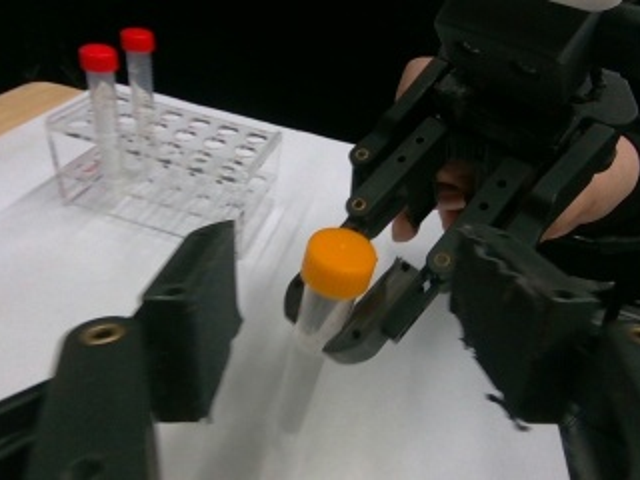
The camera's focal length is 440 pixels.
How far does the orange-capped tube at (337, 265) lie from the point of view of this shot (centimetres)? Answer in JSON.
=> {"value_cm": 12.0}
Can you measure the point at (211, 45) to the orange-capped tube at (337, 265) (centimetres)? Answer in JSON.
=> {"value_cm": 101.7}
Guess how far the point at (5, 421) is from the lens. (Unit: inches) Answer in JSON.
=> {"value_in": 2.4}
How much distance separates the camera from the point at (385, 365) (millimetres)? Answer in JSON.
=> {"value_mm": 279}
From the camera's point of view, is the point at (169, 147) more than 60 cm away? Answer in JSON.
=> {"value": false}
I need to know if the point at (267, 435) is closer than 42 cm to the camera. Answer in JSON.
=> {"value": true}
